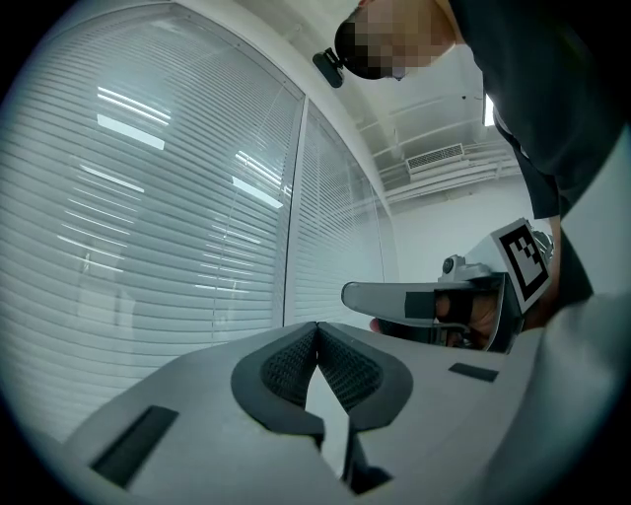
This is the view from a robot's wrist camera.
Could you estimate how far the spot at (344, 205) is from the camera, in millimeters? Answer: That's 737 mm.
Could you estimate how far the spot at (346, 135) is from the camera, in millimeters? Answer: That's 1016 mm.
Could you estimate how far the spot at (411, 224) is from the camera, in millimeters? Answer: That's 2085 mm.
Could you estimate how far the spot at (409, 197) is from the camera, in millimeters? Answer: That's 1981 mm.
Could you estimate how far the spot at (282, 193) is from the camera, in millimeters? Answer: That's 403 mm.
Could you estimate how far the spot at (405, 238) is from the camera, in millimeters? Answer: That's 2068 mm.
